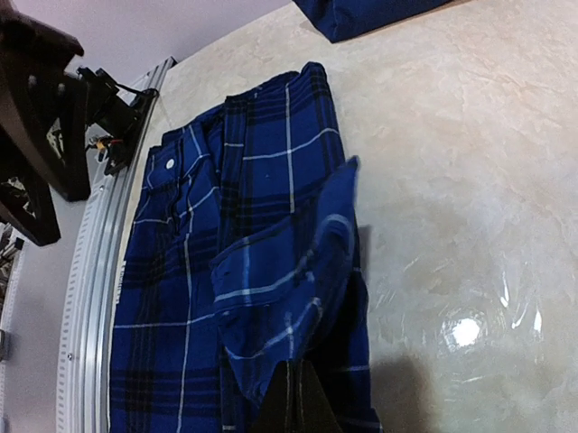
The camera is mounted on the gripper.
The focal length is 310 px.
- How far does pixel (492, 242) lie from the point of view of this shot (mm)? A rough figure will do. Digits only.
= 180
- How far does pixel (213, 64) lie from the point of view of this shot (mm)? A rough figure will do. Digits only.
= 477
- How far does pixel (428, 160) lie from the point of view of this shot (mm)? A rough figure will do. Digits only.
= 229
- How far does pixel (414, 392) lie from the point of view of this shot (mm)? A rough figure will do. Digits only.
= 162
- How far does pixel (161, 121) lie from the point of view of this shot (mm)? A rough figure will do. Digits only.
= 464
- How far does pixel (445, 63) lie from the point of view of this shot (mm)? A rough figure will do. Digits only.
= 264
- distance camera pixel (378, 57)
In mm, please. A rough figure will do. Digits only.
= 308
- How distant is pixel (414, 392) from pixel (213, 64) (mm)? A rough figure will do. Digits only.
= 532
